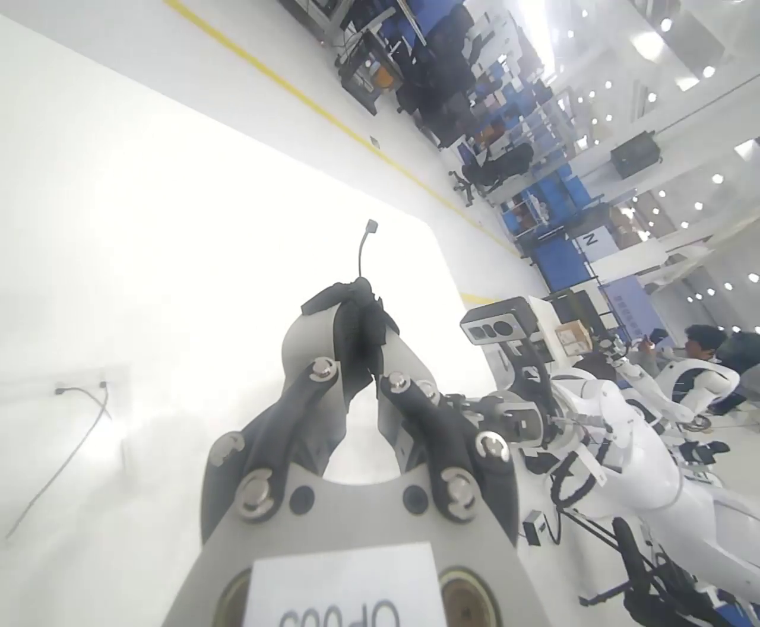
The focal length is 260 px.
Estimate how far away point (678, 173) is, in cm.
452.7
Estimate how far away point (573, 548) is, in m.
2.30
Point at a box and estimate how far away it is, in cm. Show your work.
Pixel: (573, 336)
Opposite edges: (569, 322), (579, 354)
Span in the image = √((579 - 569)² + (354 - 322)²) = 34 px
Actual span ≈ 26.3 cm
Depth = focal length × actual span / span in the image = 260 × 26.3 / 34 = 201.1 cm
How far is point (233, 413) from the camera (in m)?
0.28
